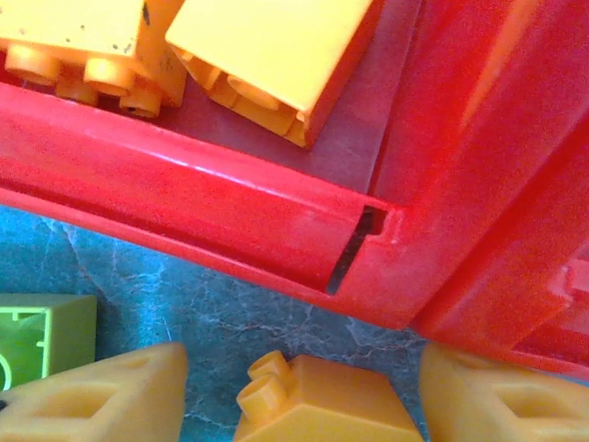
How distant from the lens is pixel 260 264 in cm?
6.5

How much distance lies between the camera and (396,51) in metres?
0.10

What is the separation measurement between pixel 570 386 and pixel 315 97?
0.07 m

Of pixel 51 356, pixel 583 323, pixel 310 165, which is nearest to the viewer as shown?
pixel 583 323

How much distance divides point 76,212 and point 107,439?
36 millimetres

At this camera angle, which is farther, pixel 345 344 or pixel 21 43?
pixel 345 344

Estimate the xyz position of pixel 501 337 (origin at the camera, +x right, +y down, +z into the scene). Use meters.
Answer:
(0.034, 0.019, 0.064)

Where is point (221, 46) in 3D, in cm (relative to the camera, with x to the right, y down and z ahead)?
(-1.4, -3.3, 7.3)

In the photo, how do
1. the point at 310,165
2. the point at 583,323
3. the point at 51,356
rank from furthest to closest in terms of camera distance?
the point at 310,165
the point at 51,356
the point at 583,323

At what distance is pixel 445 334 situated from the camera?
2.60 inches

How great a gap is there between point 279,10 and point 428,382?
8.5 cm

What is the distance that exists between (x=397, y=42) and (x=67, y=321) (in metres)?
0.11

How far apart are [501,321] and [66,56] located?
9.4 cm

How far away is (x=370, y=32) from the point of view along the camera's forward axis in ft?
0.30

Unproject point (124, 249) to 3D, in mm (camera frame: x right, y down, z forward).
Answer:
(-46, 8, 106)

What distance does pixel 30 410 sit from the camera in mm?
63

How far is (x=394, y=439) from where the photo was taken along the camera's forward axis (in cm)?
7.3

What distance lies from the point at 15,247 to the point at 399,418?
0.11 meters

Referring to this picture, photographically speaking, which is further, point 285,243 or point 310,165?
point 310,165

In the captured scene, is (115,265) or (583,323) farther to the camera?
(115,265)

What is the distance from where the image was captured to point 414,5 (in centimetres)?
10.4

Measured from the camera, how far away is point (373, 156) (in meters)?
0.10

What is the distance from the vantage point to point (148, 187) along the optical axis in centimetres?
6.1
